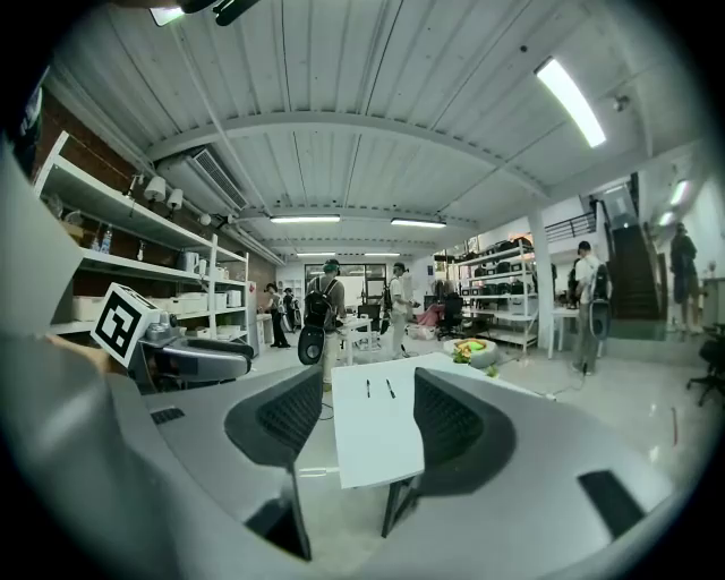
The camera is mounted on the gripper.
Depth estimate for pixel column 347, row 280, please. approximately 481.0 cm
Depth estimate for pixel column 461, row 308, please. approximately 382.4 cm
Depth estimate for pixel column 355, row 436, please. approximately 39.3 cm
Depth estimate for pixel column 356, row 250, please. approximately 472.2 cm
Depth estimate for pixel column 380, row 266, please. approximately 498.9 cm
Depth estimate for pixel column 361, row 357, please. approximately 308.3 cm
